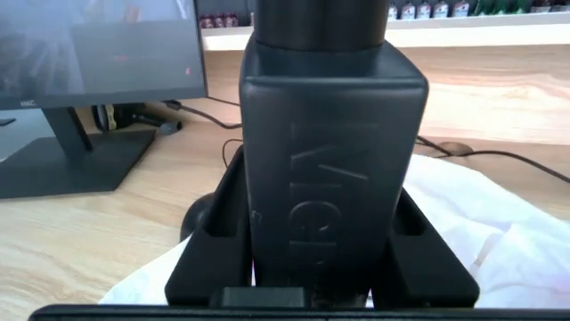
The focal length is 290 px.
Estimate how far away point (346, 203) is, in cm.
6.8
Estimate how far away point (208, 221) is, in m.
0.084
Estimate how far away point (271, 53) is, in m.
0.062
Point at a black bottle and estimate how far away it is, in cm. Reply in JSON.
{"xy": [333, 88], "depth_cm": 5.3}
